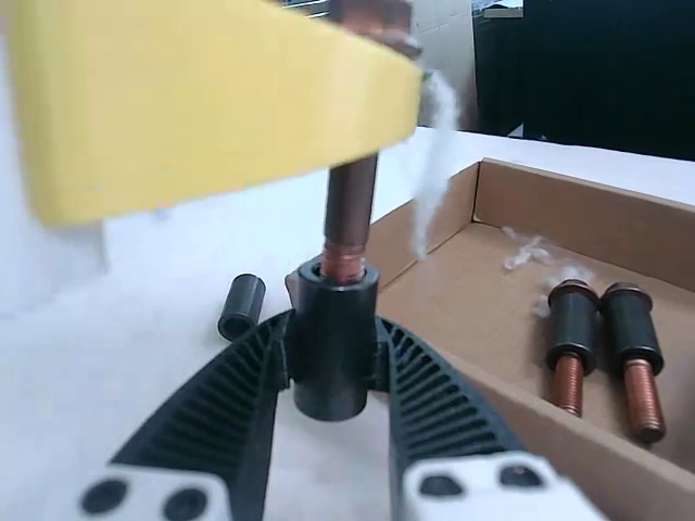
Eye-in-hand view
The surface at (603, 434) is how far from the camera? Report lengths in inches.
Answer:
Approximately 5.1 in.
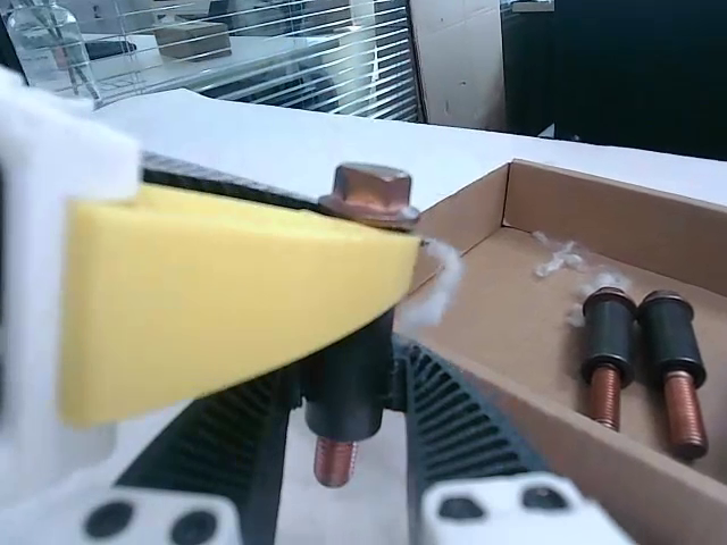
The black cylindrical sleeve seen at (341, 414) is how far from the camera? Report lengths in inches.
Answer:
Approximately 4.6 in.
